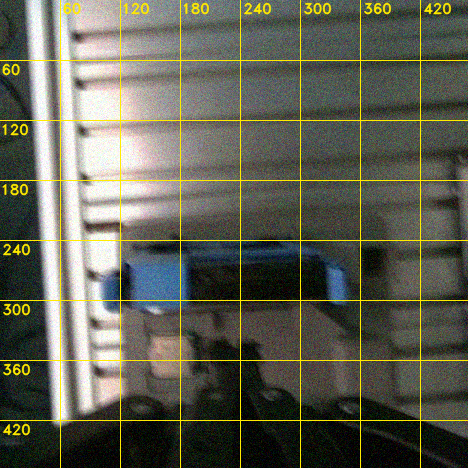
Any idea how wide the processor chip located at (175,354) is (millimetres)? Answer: 36
